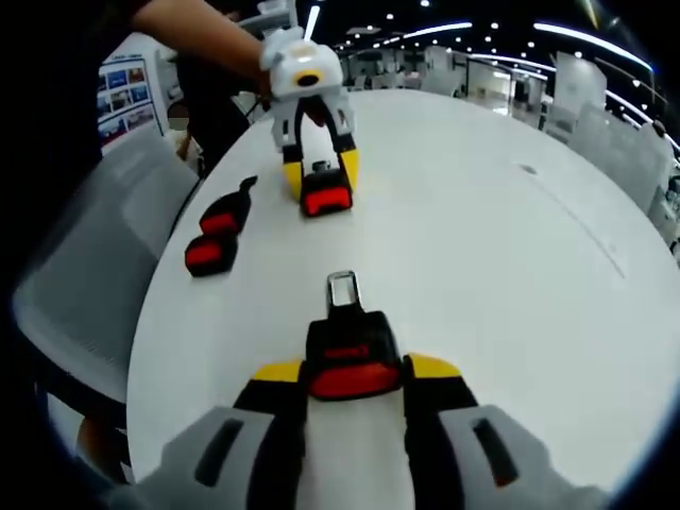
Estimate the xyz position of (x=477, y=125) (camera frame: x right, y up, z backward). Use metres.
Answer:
(0.381, 0.394, -0.488)

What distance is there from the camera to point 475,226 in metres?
0.19

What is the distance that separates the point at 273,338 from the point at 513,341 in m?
0.17

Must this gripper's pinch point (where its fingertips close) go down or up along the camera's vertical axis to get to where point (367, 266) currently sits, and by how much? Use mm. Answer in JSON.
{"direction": "up", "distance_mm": 57}

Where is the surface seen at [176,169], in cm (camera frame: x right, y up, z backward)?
(-34.4, 18.2, -32.6)

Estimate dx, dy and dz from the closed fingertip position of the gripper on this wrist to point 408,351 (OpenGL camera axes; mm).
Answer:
(33, 6, 0)

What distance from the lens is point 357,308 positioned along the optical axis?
5.34 inches

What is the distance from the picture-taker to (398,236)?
0.642 feet

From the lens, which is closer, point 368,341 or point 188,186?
point 368,341

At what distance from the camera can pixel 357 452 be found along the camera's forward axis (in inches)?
3.43

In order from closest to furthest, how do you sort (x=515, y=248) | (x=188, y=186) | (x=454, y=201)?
1. (x=515, y=248)
2. (x=454, y=201)
3. (x=188, y=186)

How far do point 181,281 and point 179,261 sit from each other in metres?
0.04

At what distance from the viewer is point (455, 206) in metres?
0.22

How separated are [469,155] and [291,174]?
30.1cm

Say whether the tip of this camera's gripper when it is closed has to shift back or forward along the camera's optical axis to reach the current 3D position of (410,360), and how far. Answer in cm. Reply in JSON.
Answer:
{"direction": "back", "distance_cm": 2.9}

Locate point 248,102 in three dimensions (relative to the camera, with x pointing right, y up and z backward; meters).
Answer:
(-0.563, 0.891, -0.941)

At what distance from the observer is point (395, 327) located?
13.8cm

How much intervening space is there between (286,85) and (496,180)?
11.68 inches

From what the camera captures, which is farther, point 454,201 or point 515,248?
point 454,201

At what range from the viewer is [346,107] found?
21.6 cm

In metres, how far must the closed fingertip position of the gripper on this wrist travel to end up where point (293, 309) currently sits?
0.06

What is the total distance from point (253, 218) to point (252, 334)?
0.493 ft

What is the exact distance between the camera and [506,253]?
166mm

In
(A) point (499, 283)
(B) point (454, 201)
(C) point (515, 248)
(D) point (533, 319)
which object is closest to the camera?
(D) point (533, 319)

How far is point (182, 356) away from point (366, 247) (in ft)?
0.60

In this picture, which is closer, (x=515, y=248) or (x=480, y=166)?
(x=515, y=248)

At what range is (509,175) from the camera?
0.27 m
